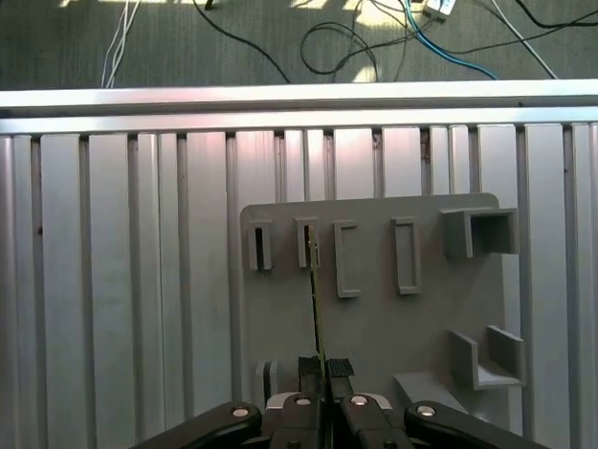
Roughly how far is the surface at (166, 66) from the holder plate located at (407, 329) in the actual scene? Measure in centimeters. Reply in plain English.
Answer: About 112.5 cm apart.
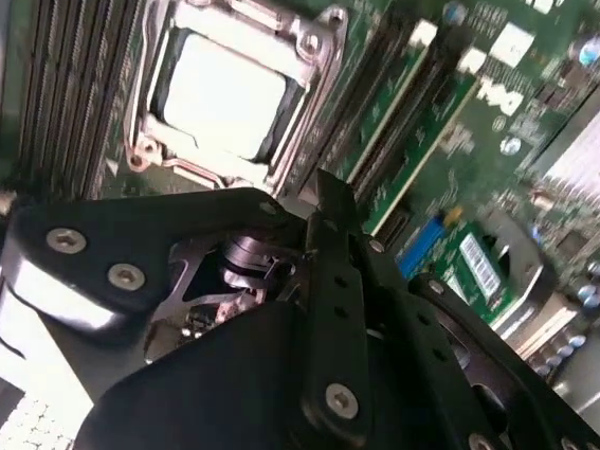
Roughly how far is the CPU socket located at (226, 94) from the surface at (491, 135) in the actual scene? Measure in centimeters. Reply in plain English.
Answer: About 11.6 cm apart.
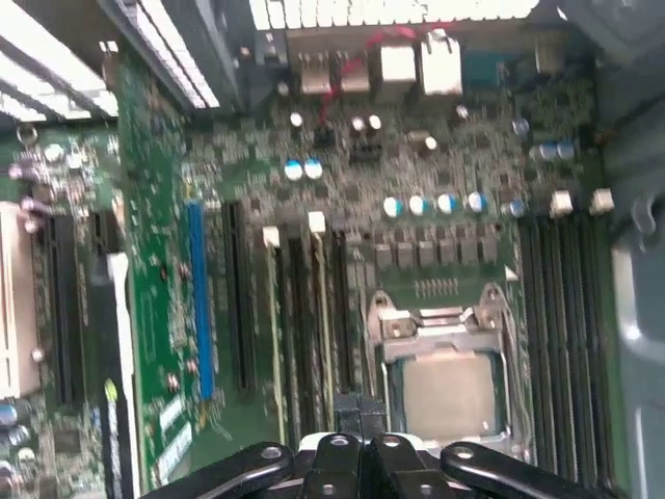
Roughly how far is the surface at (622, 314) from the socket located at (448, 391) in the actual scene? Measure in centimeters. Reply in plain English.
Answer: About 9.8 cm apart.
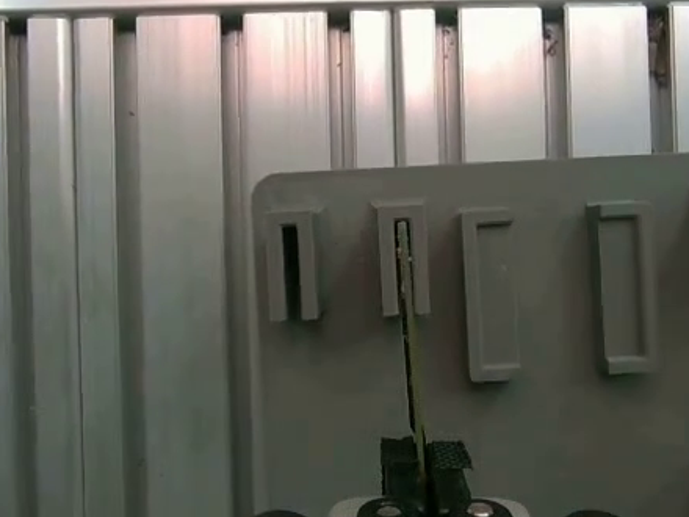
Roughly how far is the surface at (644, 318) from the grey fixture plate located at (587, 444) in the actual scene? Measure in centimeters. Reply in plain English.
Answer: About 5.0 cm apart.
